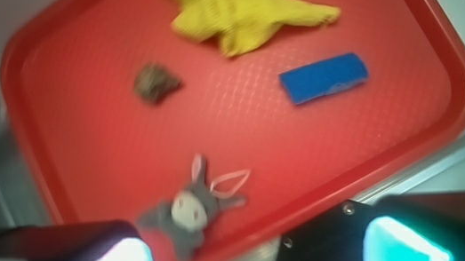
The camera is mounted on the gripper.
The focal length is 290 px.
**Question:** Estimate depth: the tray. (Unit: cm)
**Answer:** 29 cm

**Question:** Would the blue sponge go between two walls 6 cm apart? (yes/no)
**Answer:** yes

